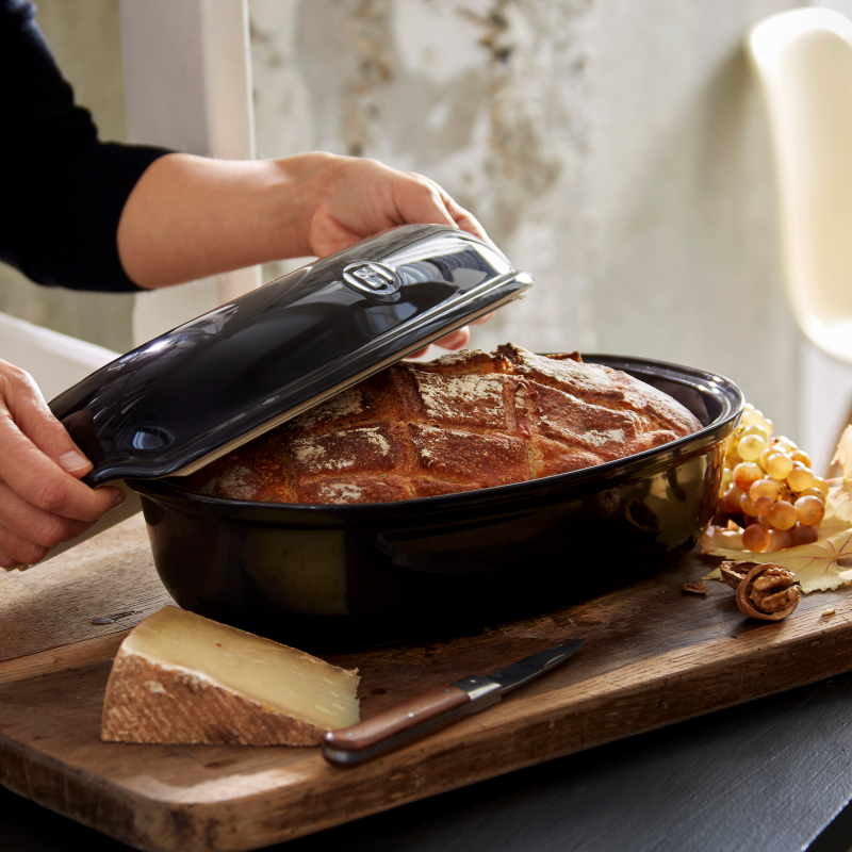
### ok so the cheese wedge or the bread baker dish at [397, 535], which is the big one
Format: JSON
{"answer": "bread baker dish"}

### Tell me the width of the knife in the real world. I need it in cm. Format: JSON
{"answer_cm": 1.8}

